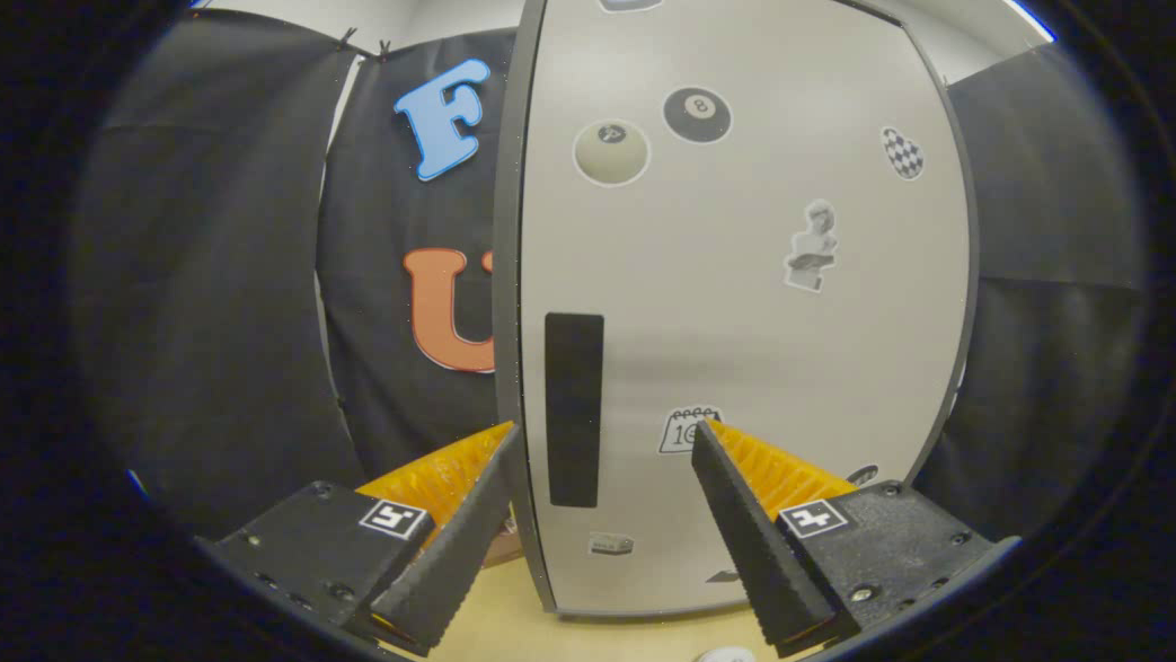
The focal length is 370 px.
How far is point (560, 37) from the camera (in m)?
0.191
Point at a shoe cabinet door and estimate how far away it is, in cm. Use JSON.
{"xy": [736, 301], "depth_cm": 20.7}
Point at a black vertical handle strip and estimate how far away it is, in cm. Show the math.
Pixel: (573, 409)
Edges: (546, 410), (601, 410)
Span in pixels = 601 - 546 = 55 px
Real span ~ 3.4 cm
Distance = focal length * real span / span in pixels = 370 * 3.4 / 55 = 22.9 cm
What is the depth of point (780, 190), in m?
0.200
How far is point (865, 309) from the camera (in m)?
0.207
